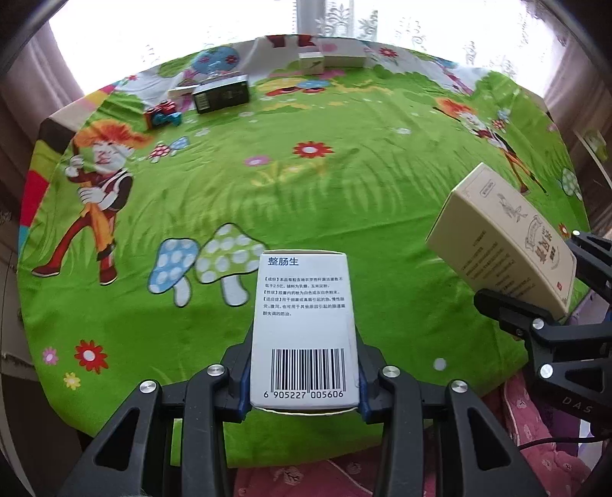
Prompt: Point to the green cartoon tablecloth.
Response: (344, 199)

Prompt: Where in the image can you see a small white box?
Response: (311, 62)

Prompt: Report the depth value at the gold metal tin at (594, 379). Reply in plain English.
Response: I don't see any gold metal tin in this image.

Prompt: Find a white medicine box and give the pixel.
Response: (304, 325)

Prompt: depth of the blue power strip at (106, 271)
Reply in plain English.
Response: This image doesn't seem to have a blue power strip in it.

